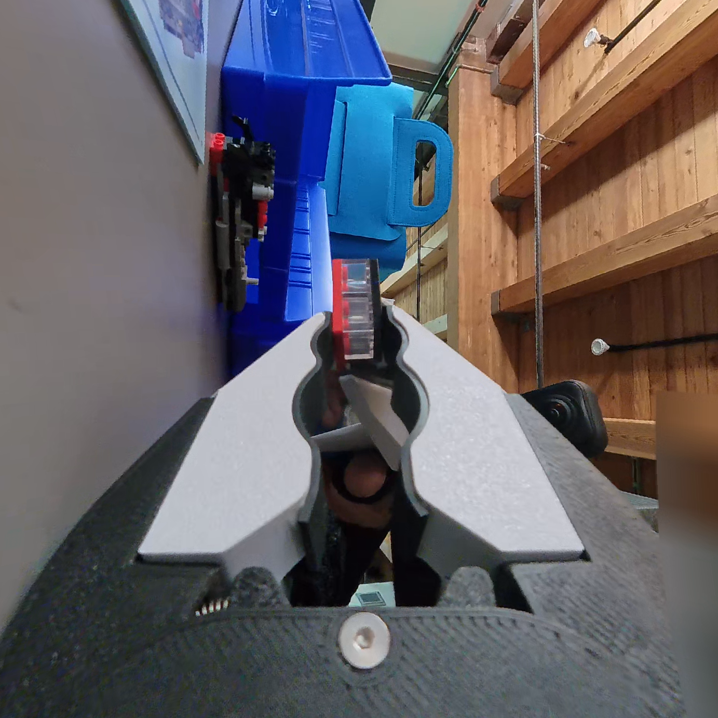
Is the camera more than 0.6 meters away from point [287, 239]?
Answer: No.
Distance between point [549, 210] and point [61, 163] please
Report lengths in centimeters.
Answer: About 457.8 centimeters.
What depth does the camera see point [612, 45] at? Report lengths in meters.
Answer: Estimated at 3.329 meters.
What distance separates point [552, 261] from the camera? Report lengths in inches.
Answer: Somewhere near 154.3 inches.
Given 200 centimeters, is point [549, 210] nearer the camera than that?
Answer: No.
